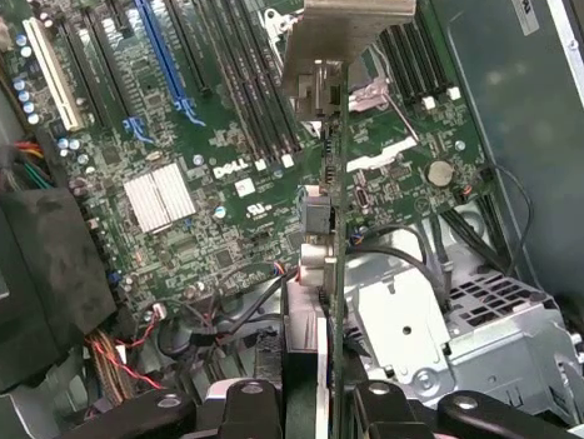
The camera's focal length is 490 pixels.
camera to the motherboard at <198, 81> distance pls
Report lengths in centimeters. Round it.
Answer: roughly 36 cm
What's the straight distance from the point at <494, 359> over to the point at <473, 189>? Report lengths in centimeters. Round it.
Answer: roughly 13 cm
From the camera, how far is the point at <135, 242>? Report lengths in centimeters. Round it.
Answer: roughly 38 cm
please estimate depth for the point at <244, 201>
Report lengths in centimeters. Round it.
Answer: roughly 38 cm
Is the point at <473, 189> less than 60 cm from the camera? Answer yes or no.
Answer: yes
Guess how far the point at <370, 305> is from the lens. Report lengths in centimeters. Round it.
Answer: roughly 32 cm
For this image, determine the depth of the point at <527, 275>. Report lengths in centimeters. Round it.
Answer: roughly 40 cm
